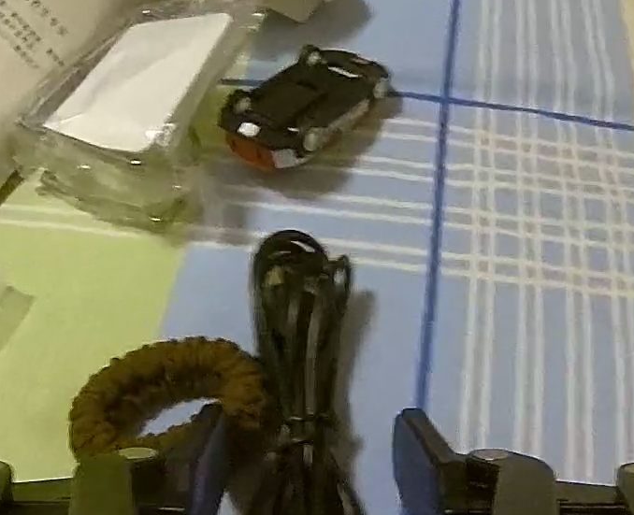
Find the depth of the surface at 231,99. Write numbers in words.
Twenty-one centimetres

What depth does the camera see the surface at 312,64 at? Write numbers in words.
Twenty-three centimetres

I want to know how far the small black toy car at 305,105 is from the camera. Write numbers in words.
Twenty-two centimetres

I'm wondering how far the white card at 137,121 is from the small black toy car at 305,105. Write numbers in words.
Five centimetres

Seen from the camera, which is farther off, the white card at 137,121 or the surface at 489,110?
The surface at 489,110

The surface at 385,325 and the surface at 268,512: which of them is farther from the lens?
The surface at 385,325

